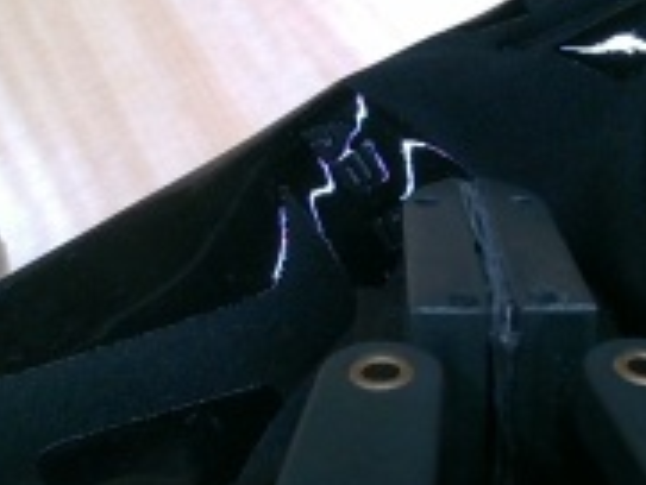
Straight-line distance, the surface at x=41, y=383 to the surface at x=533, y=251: 2 inches.
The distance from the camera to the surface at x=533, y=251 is 3 inches.
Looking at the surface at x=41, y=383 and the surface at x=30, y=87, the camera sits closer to the surface at x=41, y=383.
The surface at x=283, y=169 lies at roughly 4 inches from the camera.
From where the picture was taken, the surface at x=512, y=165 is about 4 inches away.
